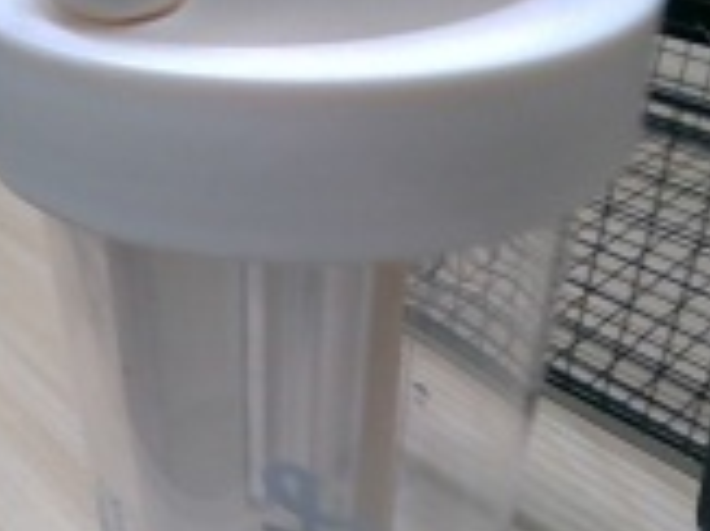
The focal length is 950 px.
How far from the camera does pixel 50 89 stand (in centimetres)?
9.4

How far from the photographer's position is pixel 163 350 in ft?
0.362

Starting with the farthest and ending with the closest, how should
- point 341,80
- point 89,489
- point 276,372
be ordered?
1. point 89,489
2. point 276,372
3. point 341,80

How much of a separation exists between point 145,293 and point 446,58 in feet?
0.139

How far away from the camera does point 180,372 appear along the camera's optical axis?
0.112m

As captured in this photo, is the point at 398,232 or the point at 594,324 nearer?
the point at 398,232

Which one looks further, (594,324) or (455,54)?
(594,324)

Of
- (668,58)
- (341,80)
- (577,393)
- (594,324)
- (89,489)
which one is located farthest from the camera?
(668,58)

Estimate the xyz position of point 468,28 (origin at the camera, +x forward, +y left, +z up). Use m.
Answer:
(0.096, -0.011, 0.023)

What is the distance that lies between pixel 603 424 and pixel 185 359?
21.4 cm

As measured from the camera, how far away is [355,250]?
95 mm

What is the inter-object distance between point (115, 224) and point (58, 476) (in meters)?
0.191

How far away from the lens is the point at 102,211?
0.318ft

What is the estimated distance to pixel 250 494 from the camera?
121 millimetres

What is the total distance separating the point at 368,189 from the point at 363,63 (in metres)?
0.012

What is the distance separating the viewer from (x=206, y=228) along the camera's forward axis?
94 millimetres

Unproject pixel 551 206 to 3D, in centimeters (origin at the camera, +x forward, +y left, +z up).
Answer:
(10.3, -2.0, 0.6)

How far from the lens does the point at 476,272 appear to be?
0.114m

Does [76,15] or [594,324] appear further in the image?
[594,324]

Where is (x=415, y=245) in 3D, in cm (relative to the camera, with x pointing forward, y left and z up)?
(9.6, -0.6, 0.2)

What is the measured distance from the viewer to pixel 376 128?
0.293 ft
